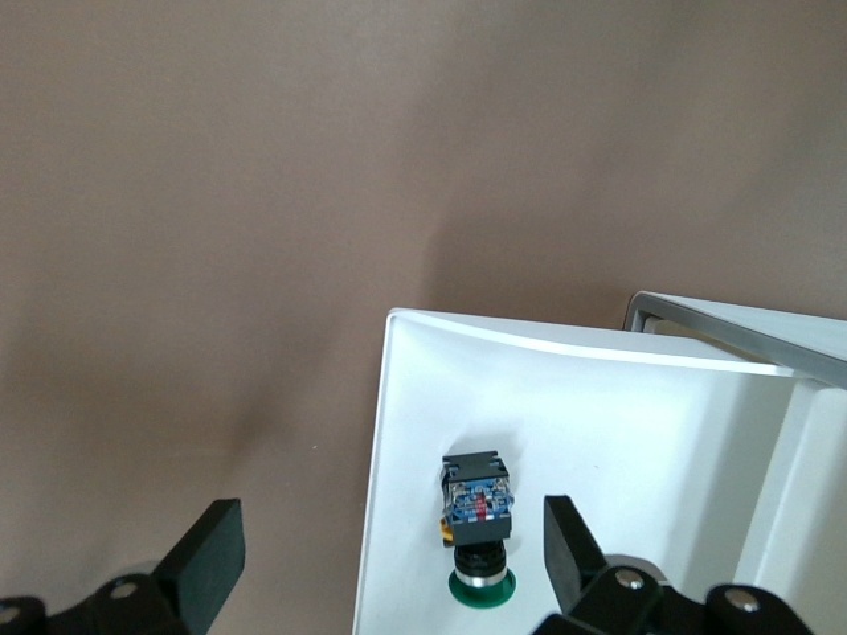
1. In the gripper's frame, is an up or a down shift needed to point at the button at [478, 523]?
down
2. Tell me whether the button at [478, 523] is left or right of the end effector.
right
